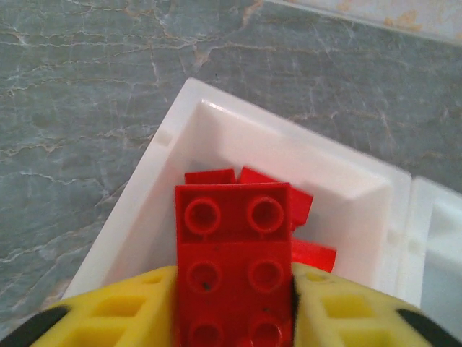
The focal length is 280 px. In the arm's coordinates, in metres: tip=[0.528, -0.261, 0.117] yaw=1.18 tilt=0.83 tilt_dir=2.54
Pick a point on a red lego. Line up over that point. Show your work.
Red lego: at (234, 267)
Where the gripper would land: (231, 279)
Gap right in the image: about -0.002 m
Gap up in the image: about 0.003 m
Image right, in the arm's axes = (cos(yaw), sin(yaw)) = (cos(1.18), sin(1.18)) = (0.381, 0.925)
Image up, in the arm's axes = (-sin(yaw), cos(yaw)) = (-0.925, 0.381)
Move = gap right * image right + gap up * image up = -0.002 * (0.381, 0.925) + 0.003 * (-0.925, 0.381) = (-0.004, -0.001) m
Target = tip + move = (0.528, -0.261) + (-0.004, -0.001) = (0.524, -0.262) m
Distance to move = sqrt((-0.004)^2 + (-0.001)^2) = 0.004 m
Lined up already (within 0.02 m)? 0.004 < 0.02, so yes
